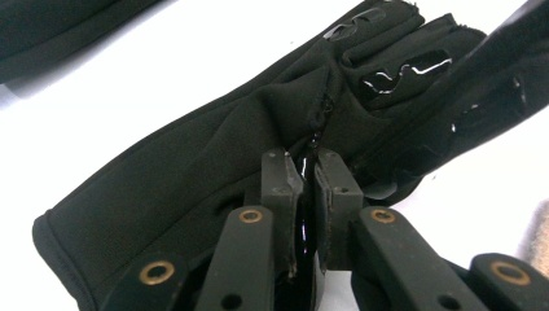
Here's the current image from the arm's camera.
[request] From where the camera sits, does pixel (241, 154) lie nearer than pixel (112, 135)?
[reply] Yes.
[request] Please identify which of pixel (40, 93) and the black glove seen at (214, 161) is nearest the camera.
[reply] The black glove seen at (214, 161).
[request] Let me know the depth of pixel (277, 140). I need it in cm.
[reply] Approximately 10.7 centimeters.
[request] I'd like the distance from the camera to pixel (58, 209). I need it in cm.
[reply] Approximately 10.2 centimeters.
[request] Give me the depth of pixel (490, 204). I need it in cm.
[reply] Approximately 11.1 centimeters.
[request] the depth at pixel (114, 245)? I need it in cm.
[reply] Approximately 9.7 centimeters.
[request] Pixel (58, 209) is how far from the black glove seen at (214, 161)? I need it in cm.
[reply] Approximately 5.9 centimeters.
